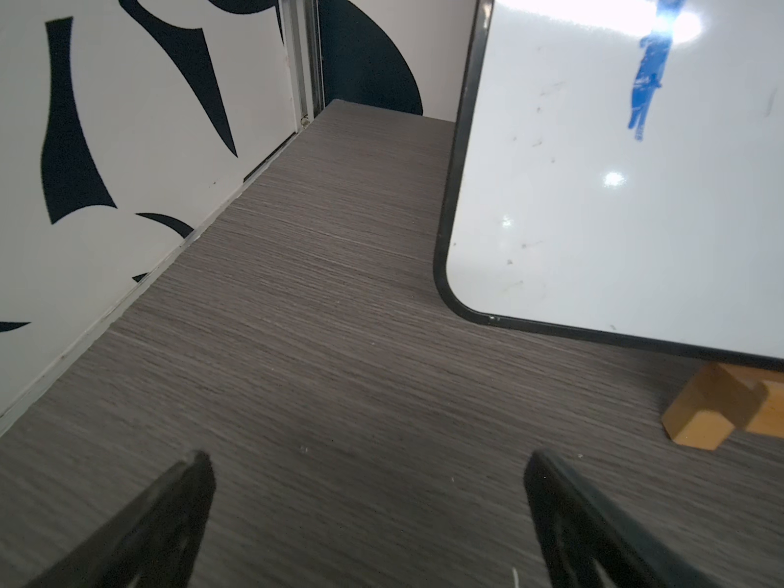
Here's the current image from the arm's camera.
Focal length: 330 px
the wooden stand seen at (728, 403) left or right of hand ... Right
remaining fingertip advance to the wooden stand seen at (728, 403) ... 3.9 centimetres
